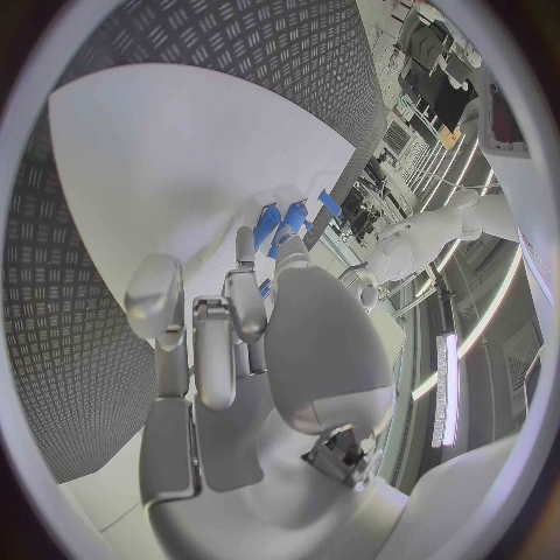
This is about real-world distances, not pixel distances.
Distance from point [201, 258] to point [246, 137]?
3.2 inches
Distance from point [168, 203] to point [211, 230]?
1.7 inches
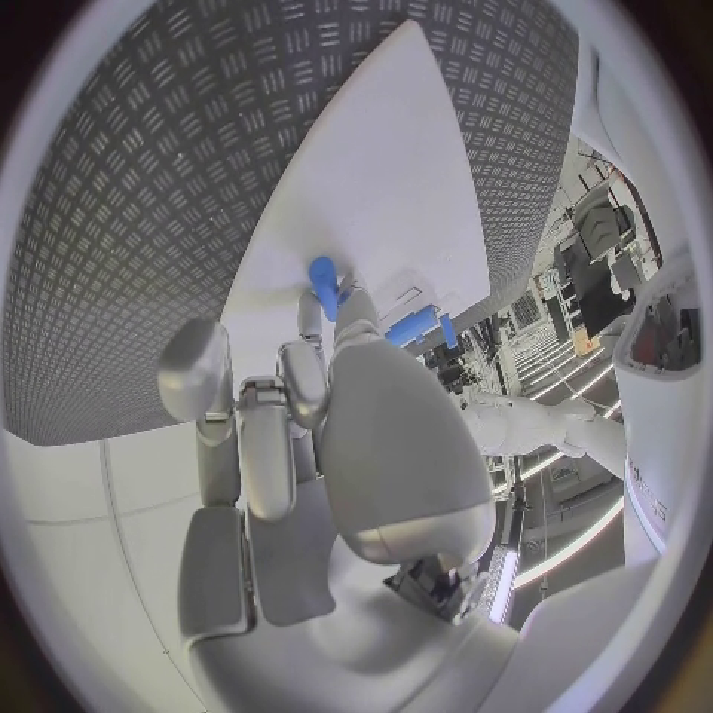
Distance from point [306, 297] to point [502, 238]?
7.8 inches
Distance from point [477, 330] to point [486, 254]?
28.1 inches
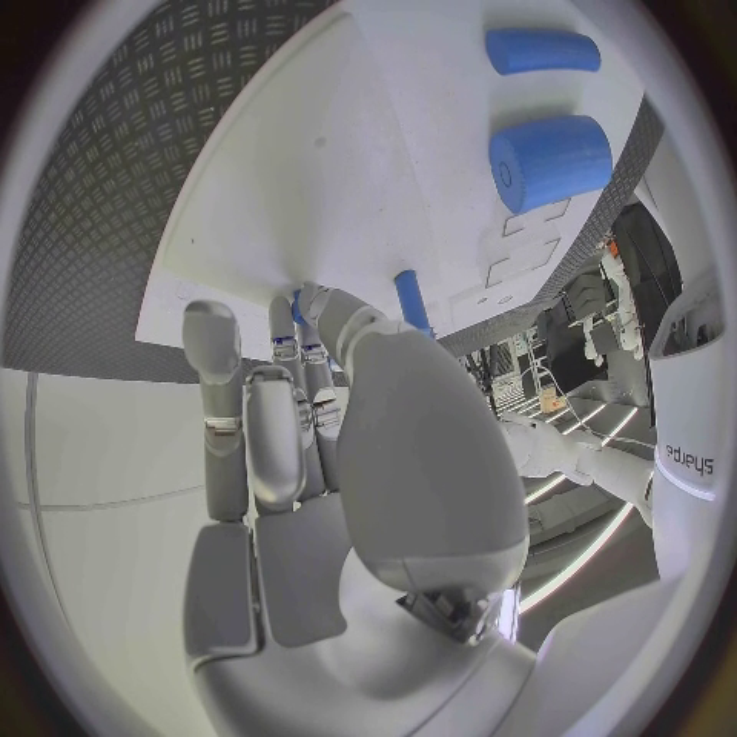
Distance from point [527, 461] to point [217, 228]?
21.7 inches
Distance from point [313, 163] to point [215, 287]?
3.5 inches
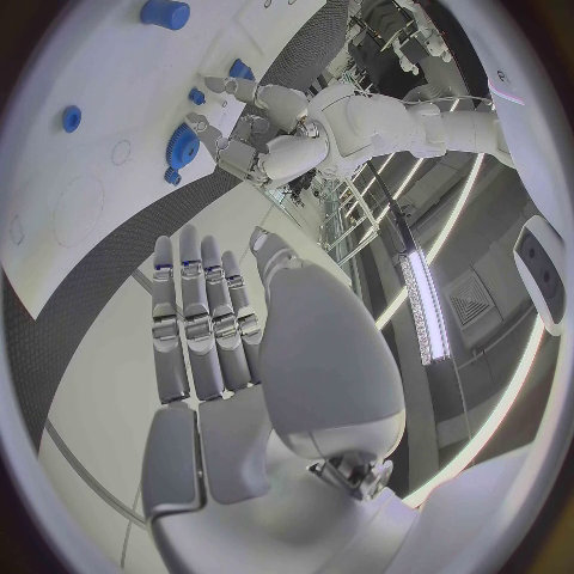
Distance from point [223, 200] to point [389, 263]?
97.2 inches
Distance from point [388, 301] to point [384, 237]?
38.0 inches
